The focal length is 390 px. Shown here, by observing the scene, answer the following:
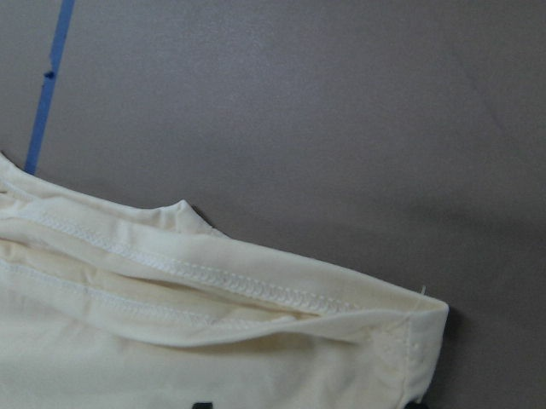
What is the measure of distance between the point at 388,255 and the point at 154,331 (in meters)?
0.115

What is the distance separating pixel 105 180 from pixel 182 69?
0.075 m

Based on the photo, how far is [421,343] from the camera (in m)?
0.147

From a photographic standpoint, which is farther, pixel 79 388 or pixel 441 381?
pixel 79 388

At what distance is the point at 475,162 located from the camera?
0.147m

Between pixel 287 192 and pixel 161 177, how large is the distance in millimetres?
70

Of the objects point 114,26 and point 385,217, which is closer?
point 385,217

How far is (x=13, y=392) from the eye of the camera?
8.99 inches

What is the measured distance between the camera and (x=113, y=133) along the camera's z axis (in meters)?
0.217

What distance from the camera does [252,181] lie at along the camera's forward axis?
0.601ft

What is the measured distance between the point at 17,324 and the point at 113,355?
0.244 feet

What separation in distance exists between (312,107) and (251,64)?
1.50 inches

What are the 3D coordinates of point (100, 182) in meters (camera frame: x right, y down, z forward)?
(-0.097, -0.011, 0.219)

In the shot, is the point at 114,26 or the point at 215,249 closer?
the point at 215,249

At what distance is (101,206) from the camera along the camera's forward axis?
0.212m

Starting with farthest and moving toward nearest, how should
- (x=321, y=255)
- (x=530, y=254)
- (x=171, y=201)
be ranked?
(x=171, y=201), (x=321, y=255), (x=530, y=254)

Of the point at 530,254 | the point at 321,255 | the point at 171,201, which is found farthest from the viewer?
the point at 171,201

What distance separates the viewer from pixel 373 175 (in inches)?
6.36

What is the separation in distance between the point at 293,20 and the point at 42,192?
170 millimetres

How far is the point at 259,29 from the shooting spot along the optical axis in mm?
183

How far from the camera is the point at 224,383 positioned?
17.8 centimetres

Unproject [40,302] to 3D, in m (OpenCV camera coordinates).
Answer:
(-0.132, 0.057, 0.223)

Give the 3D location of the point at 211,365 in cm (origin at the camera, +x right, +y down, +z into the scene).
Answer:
(-2.9, 7.4, 18.0)
